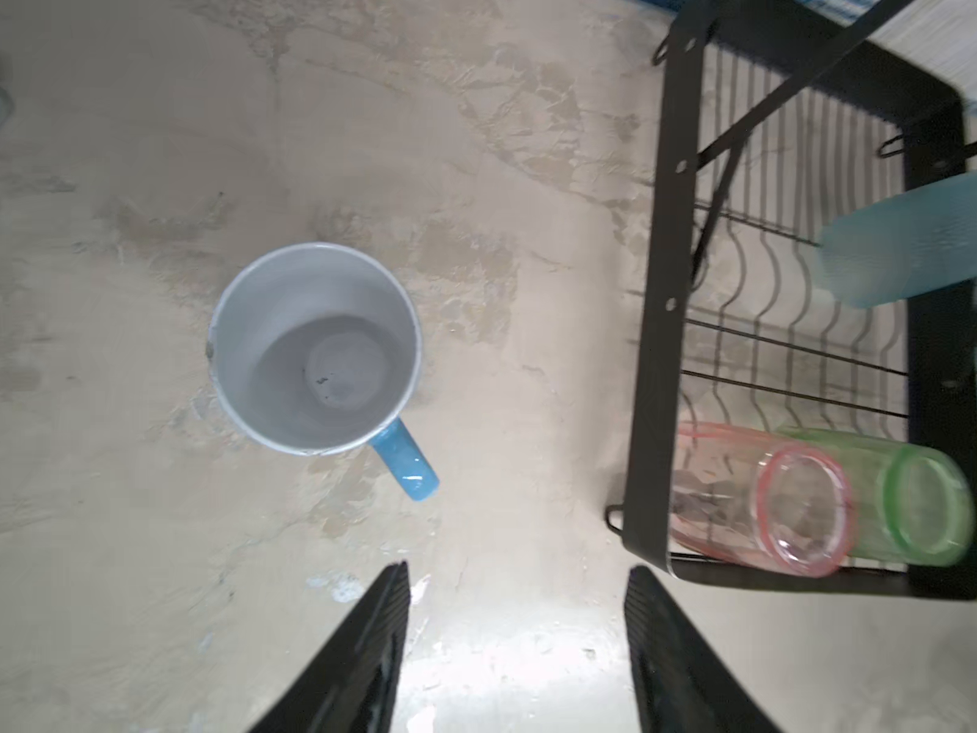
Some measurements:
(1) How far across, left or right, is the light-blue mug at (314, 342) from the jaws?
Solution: 0.133 m to the left.
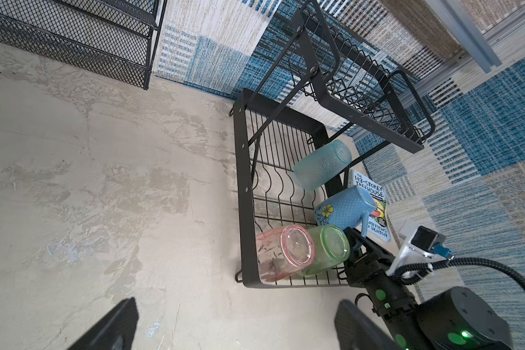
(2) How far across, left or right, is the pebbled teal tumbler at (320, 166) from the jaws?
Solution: 0.186 m to the right.
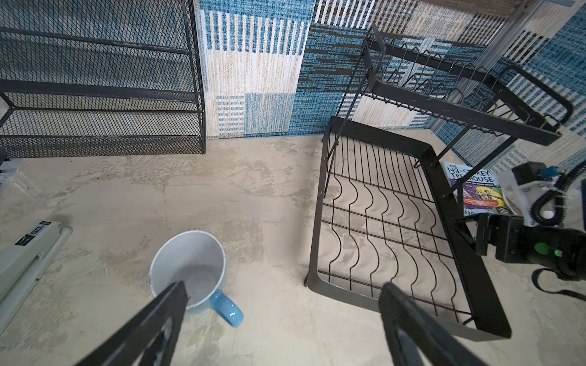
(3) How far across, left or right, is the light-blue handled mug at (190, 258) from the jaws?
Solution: 0.129 m to the left.
